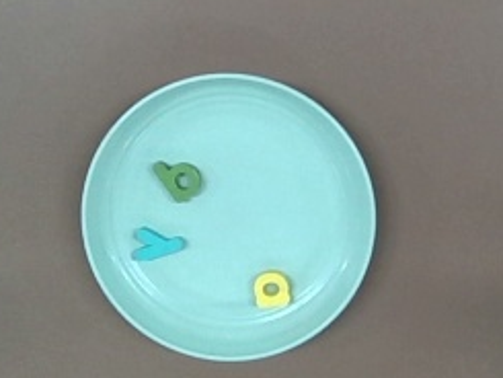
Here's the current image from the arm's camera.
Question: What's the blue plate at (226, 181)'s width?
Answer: about 19.8 centimetres

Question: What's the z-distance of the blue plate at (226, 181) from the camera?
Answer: about 55.2 centimetres

